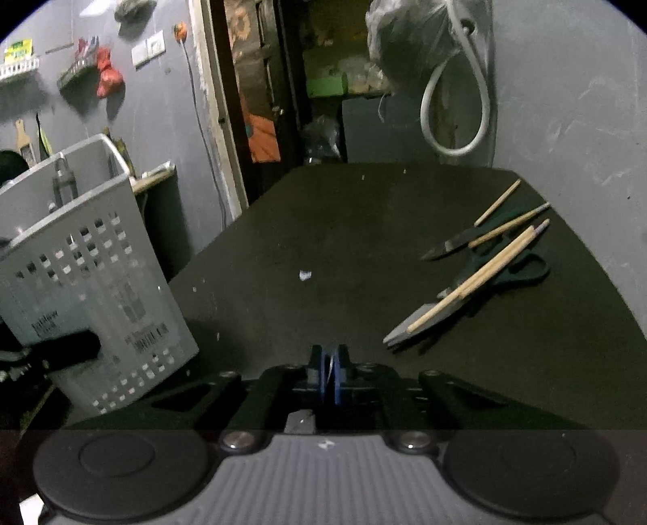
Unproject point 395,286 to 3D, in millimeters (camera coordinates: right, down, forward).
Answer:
(59, 5, 258)

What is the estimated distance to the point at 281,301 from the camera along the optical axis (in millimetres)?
260

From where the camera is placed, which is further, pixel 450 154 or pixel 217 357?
pixel 450 154

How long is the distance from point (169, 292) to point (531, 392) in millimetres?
244

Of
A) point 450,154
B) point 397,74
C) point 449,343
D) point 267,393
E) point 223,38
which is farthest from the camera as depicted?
point 223,38

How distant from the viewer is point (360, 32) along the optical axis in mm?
1486

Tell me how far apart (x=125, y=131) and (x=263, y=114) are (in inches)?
33.36

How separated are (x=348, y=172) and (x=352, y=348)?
445 millimetres

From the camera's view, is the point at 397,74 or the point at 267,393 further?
the point at 397,74

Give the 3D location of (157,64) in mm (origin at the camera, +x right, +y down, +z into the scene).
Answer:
(-615, -783, 739)

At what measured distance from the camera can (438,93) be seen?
0.65 metres

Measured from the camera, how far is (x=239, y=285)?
28.8cm

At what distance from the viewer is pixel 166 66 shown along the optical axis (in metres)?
0.74

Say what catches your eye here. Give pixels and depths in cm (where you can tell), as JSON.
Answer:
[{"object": "basket", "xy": [93, 279], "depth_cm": 13.3}, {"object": "spoon", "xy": [332, 368]}, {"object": "knife", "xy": [452, 244], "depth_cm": 29.8}, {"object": "scissors", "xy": [499, 278], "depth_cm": 22.8}, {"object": "table", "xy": [323, 242], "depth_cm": 33.8}]

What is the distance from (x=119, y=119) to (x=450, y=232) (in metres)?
1.31

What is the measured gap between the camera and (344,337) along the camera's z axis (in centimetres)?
21.6

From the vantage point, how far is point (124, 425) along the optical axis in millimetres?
50

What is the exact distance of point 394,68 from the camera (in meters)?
0.57
